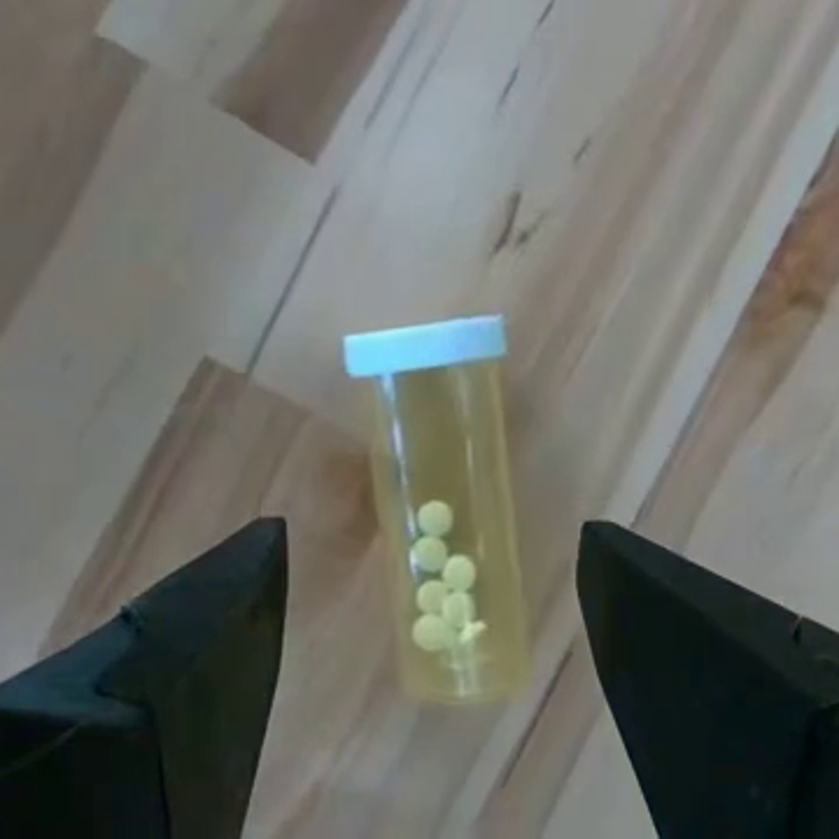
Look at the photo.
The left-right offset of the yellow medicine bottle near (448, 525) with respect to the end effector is 0.3cm right.
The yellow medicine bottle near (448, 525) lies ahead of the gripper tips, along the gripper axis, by 2.8cm.
